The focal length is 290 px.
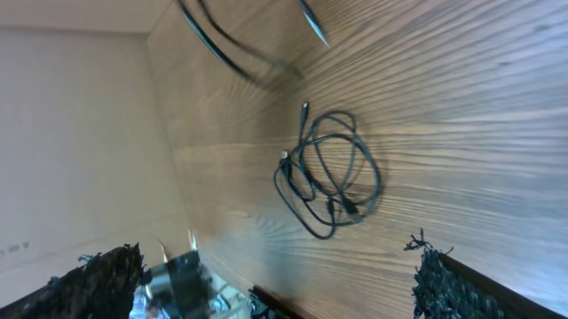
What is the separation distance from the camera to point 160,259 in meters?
0.980

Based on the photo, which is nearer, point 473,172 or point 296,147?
point 473,172

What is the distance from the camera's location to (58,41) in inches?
32.31

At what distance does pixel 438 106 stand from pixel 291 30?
0.770 feet

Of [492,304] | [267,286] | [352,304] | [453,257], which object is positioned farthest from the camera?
[267,286]

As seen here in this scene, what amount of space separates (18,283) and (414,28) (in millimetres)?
1077

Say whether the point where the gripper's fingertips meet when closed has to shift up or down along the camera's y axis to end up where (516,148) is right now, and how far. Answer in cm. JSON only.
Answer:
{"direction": "up", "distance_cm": 4.3}

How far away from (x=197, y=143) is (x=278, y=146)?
373 millimetres

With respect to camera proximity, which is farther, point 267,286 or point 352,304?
point 267,286

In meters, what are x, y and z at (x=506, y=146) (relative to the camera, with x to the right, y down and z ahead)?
(0.192, -0.010, 0.244)

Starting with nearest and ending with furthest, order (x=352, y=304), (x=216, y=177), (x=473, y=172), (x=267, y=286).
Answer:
(x=473, y=172)
(x=352, y=304)
(x=267, y=286)
(x=216, y=177)

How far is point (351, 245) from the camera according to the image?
0.420 m

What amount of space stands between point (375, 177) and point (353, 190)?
0.045m

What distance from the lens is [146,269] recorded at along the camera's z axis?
3.129 ft

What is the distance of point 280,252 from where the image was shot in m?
0.585

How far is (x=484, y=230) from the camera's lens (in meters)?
0.274

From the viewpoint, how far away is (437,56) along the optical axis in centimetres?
27.0

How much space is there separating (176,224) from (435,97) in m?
0.950

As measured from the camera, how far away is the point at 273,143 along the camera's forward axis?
514 mm

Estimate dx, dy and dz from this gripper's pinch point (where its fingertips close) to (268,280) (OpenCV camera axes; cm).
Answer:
(-3.0, 24.6, 56.3)

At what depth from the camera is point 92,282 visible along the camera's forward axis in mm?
71

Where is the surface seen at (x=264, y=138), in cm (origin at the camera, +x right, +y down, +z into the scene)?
(-3.3, -3.6, 53.6)

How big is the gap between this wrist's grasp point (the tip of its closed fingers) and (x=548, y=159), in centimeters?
25.0

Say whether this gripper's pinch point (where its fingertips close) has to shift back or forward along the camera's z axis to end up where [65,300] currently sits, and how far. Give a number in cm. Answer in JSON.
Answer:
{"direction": "back", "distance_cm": 3.2}

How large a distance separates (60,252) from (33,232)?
0.297 ft

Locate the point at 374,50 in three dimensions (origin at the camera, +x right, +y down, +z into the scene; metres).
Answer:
(0.103, -0.120, 0.319)

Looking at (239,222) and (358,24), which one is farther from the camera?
(239,222)
